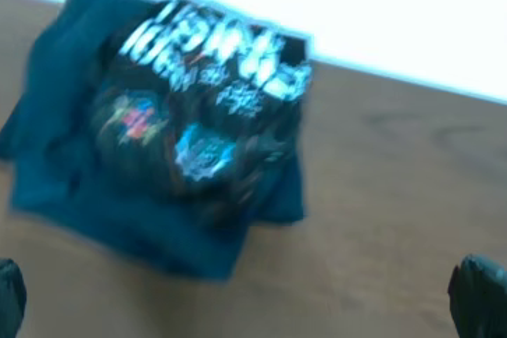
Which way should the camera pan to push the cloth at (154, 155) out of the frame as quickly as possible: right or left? right
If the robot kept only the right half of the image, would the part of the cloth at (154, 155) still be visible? no
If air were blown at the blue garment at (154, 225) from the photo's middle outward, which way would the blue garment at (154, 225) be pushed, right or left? left
